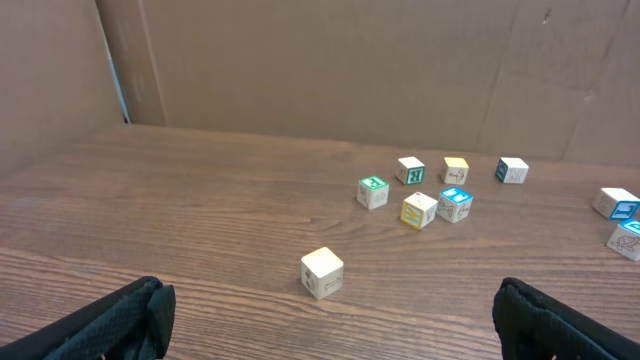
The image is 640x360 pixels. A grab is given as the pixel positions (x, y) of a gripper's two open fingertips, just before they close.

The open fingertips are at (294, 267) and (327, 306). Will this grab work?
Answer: Yes

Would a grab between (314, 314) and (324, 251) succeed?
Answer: Yes

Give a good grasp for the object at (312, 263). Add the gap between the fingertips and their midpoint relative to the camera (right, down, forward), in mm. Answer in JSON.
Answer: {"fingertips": [[282, 275], [362, 283]], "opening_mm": 77, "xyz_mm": [0, 94, 312]}

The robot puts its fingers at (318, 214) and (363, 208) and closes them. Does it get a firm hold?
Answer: No

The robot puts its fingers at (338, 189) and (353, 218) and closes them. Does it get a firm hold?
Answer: No

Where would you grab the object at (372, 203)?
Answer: [[349, 195], [394, 200]]

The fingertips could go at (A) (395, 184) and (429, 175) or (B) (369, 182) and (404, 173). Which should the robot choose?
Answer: A

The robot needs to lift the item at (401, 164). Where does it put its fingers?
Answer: [[395, 166], [421, 188]]

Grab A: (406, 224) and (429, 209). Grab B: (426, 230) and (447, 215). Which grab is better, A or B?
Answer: A

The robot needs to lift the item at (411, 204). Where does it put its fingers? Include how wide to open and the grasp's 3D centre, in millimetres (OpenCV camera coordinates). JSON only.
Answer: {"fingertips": [[396, 203], [447, 228]], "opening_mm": 73, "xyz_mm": [124, 42, 406]}

